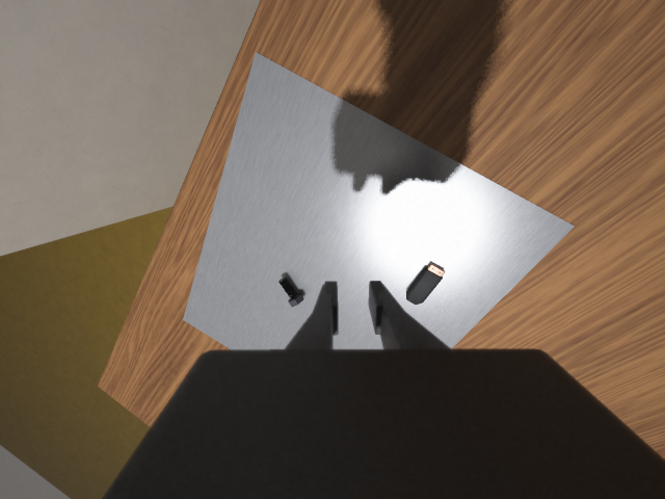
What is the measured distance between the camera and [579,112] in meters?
0.186

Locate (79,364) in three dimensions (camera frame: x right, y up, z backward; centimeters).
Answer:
(-164.3, -74.5, -178.1)

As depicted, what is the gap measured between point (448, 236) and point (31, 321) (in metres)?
2.559

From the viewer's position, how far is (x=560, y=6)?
0.559 feet

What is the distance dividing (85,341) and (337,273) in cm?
209.9

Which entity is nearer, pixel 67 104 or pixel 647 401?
pixel 647 401

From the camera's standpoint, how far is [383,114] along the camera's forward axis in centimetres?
21.9

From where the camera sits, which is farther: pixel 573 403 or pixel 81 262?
pixel 81 262

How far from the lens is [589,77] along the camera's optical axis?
0.179 metres

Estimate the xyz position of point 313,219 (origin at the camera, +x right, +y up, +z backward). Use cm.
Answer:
(-1.9, 2.9, -26.8)

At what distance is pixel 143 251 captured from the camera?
4.064 feet

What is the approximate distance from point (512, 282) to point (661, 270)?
0.097 m

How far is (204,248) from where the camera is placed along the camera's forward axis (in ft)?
1.047

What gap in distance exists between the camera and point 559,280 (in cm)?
22.9

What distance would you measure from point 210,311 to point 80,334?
6.282 ft

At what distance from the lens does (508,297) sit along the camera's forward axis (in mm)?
246

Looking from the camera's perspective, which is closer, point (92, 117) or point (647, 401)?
point (647, 401)
